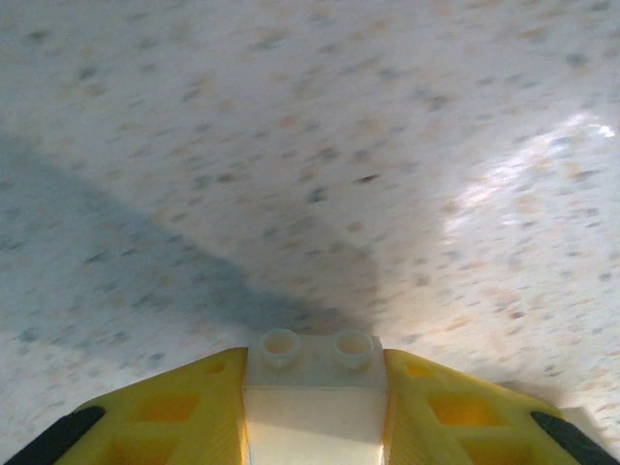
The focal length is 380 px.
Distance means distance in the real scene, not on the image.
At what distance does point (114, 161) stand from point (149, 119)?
1.4 centimetres

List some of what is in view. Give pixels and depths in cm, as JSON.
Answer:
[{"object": "cream brick", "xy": [313, 407], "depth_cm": 8.3}]

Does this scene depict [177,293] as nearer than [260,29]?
No

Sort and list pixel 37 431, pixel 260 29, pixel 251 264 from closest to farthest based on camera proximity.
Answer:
pixel 260 29
pixel 251 264
pixel 37 431

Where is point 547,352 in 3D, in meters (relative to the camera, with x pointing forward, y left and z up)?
(0.102, -0.065, -0.033)

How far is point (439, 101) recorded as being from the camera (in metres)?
0.08

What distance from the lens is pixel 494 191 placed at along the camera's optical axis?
0.273 feet

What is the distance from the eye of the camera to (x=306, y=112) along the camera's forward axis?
0.08 meters

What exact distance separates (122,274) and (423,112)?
8.4cm

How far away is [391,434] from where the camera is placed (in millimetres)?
82

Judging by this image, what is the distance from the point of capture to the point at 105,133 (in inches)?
3.26

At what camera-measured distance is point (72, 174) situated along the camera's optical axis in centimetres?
8.8

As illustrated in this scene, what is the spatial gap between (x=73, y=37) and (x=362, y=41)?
0.189 ft

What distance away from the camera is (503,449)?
2.23 inches

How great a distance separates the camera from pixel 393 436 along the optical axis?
81 mm

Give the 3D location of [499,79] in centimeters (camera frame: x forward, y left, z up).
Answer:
(7.3, -3.7, 3.0)

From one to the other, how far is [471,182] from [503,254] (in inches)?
0.82

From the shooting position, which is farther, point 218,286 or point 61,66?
point 218,286
